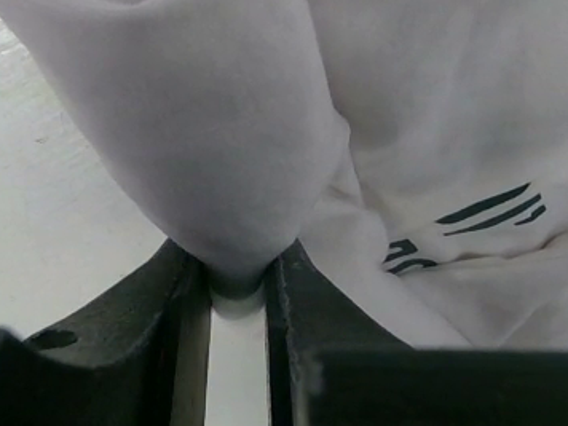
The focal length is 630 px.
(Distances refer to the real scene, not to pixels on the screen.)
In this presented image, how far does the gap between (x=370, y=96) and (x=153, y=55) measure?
0.061 meters

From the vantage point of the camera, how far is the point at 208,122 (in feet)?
0.350

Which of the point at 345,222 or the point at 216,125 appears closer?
the point at 216,125

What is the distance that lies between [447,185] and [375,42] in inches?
2.30

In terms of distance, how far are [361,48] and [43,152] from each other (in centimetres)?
7.6

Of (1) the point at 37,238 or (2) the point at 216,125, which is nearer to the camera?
(2) the point at 216,125

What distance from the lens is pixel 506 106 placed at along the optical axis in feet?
0.508

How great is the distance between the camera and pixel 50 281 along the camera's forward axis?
180mm

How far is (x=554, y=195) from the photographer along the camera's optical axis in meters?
0.189

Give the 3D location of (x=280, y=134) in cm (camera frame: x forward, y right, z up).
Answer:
(11.5, -0.1, 1.5)

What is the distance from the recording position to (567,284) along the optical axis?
215 millimetres

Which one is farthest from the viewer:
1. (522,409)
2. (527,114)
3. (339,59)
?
(527,114)

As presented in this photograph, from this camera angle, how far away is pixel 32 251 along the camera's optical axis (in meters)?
0.168

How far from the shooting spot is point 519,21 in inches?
5.35

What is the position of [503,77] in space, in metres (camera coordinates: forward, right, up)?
(0.148, 0.052, 0.032)

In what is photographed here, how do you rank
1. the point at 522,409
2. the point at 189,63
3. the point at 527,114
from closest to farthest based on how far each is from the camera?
1. the point at 522,409
2. the point at 189,63
3. the point at 527,114

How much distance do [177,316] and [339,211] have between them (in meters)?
0.085

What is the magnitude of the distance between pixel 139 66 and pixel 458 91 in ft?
0.273

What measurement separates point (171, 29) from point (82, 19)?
0.55 inches

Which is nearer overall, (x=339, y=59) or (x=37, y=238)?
(x=339, y=59)

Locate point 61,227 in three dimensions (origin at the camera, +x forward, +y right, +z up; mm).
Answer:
(163, -58, -4)

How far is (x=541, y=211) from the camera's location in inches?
7.60

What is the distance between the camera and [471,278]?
20.8 cm
